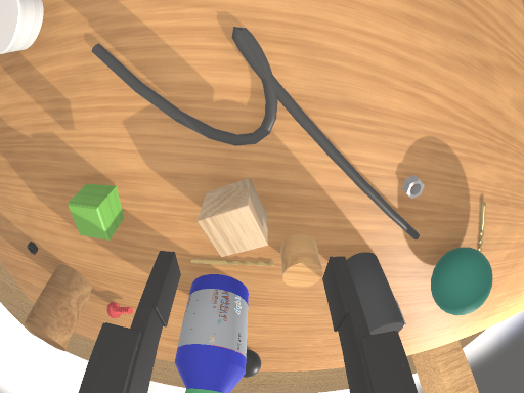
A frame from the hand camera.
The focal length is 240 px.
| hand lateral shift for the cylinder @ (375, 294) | 8.1 cm to the right |
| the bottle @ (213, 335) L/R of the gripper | left |
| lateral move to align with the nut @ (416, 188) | 11.1 cm to the right |
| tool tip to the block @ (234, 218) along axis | 1.4 cm |
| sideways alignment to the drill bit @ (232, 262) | 1.7 cm to the left |
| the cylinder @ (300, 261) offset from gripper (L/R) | 2.9 cm to the right |
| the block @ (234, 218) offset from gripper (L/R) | 0.8 cm to the left |
